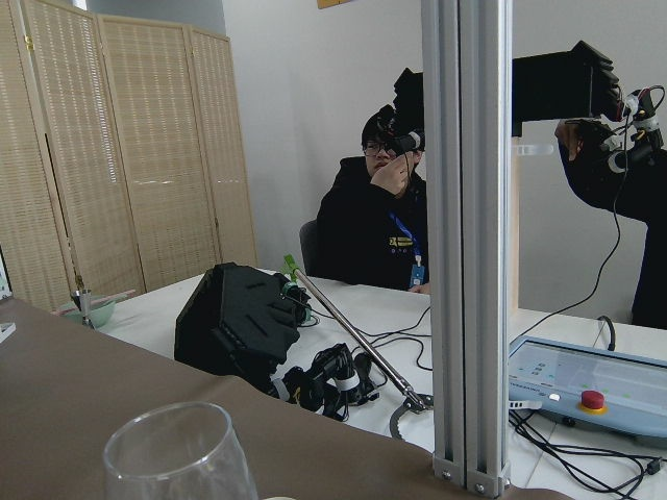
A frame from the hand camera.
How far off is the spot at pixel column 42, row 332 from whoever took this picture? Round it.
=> 37 inches.
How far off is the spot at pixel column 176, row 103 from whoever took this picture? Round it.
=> 84 inches.
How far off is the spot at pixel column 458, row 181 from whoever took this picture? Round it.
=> 15 inches.
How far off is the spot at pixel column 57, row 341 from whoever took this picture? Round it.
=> 35 inches.
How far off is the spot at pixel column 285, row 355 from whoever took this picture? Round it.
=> 32 inches.
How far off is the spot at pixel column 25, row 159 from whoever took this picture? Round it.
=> 60 inches.
